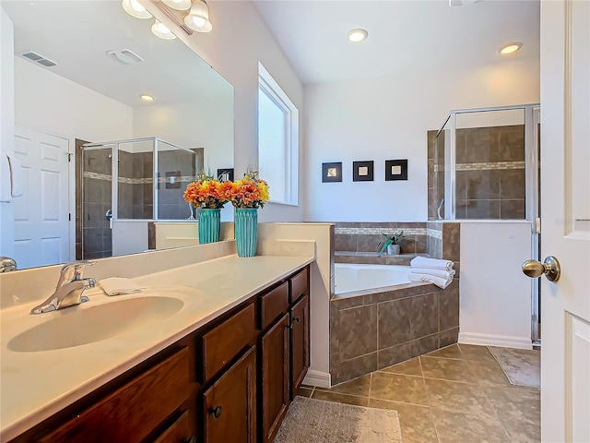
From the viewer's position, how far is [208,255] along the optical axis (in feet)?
5.74

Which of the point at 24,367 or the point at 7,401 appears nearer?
the point at 7,401

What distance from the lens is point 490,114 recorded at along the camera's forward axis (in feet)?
10.3

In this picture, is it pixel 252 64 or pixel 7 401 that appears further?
pixel 252 64

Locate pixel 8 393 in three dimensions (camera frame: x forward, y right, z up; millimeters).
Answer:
(426, -400, -240)

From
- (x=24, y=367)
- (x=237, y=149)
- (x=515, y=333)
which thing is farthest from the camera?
(x=515, y=333)

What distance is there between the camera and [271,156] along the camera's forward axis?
128 inches

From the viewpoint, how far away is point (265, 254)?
6.56 ft

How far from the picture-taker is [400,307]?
7.40 ft

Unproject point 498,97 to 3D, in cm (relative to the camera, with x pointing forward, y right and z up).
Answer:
(331, 221, 135)

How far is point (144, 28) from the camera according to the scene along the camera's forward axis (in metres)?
1.32

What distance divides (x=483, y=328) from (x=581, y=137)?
2434mm

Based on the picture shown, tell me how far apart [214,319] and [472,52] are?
142 inches

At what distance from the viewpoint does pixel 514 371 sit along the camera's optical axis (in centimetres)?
212

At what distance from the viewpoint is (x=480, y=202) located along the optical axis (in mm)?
3039

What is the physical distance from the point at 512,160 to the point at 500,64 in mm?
1087

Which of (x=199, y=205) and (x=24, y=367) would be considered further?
(x=199, y=205)

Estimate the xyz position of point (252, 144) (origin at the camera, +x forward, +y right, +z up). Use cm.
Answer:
(238, -33, 60)

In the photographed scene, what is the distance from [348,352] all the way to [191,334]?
1513mm

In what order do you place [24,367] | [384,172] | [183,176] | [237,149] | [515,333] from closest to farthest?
[24,367] < [183,176] < [237,149] < [515,333] < [384,172]

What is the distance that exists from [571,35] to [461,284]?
230 cm

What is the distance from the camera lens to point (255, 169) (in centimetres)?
246

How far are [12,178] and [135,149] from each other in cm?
47
